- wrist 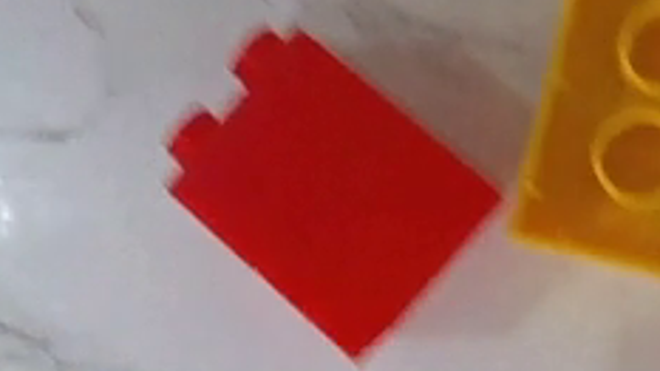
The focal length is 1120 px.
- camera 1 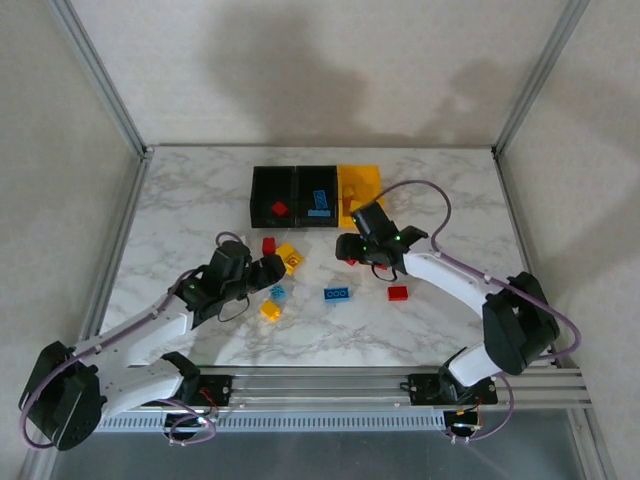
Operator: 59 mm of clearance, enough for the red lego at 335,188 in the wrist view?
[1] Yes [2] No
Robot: 1
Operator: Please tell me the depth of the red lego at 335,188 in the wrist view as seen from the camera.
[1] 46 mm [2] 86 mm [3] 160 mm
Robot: 3
